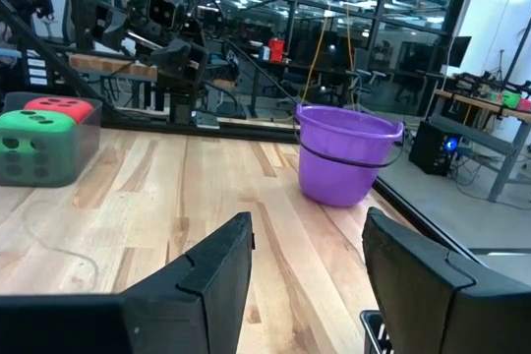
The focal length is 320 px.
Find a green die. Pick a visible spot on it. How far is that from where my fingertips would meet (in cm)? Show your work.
Where the fingertips would meet: at (312, 228), depth ≈ 10.9 cm
Green die: at (31, 138), depth ≈ 39.5 cm
Ahead = object depth - fingertip depth = 39.5 - 10.9 = 28.6 cm
Right of the fingertips ≈ -32.2 cm
Down from the fingertips ≈ -6.3 cm
Distance = sqrt(ahead^2 + right^2 + down^2) = sqrt(28.6^2 + (-32.2)^2 + (-6.3)^2) = 43.5 cm
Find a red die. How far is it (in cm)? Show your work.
Position in the image: (69, 106)
Opposite edges: (34, 99), (89, 114)
Apparent span = sqrt((89 - 34)^2 + (114 - 99)^2) = 57 px
True span ≈ 8.2 cm
Depth = focal length * true span / apparent span = 320 * 8.2 / 57 = 46.0 cm
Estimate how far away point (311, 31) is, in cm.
406.5
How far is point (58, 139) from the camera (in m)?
0.41
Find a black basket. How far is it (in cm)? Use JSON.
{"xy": [377, 338], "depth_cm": 23.6}
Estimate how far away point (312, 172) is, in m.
0.49
